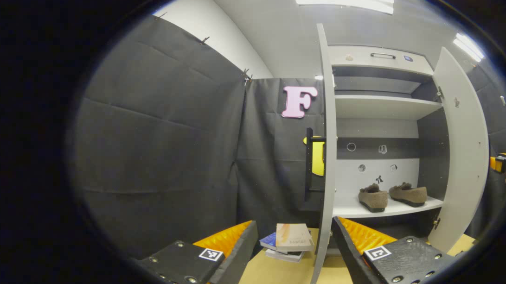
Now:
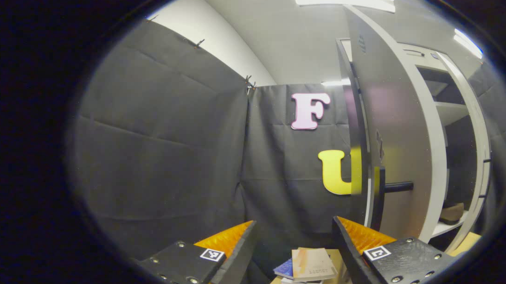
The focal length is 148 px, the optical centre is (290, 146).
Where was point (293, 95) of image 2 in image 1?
[285, 87]
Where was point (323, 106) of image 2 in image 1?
[310, 98]
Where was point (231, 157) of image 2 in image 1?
[228, 139]
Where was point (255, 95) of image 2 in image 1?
[252, 86]
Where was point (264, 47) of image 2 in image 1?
[263, 41]
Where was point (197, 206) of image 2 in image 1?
[197, 179]
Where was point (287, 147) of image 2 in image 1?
[277, 132]
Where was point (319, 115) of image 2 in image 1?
[306, 106]
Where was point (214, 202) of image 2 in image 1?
[212, 177]
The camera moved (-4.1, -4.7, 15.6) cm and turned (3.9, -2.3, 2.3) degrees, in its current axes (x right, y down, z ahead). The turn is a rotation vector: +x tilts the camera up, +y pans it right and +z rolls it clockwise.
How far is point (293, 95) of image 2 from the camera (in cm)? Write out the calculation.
In image 1: (285, 87)
Lens distortion: too large to triangulate
Depth ~ 110.1 cm
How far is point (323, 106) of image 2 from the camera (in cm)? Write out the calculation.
In image 1: (310, 98)
Lens distortion: too large to triangulate
Depth ~ 105.5 cm
